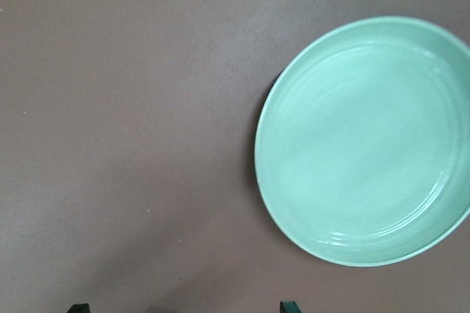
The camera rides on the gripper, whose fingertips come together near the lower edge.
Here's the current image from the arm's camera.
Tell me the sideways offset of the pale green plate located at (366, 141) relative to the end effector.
Right by 151 mm.
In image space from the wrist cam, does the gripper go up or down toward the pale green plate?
Up.
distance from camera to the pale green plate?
277 mm.
